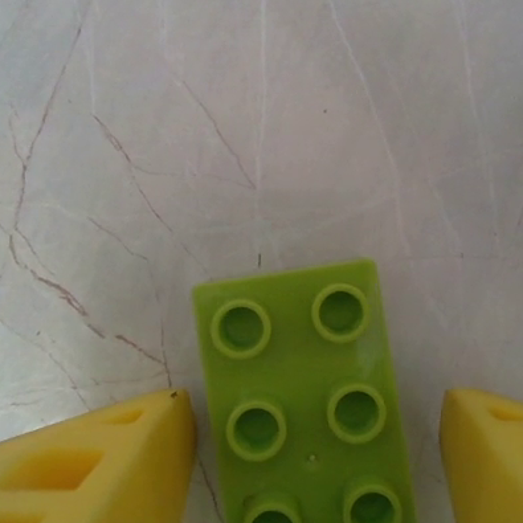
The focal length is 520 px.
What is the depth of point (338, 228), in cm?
9.7
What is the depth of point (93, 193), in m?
0.095
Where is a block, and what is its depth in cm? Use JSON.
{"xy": [303, 404], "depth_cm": 8.3}
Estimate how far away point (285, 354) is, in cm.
8.3
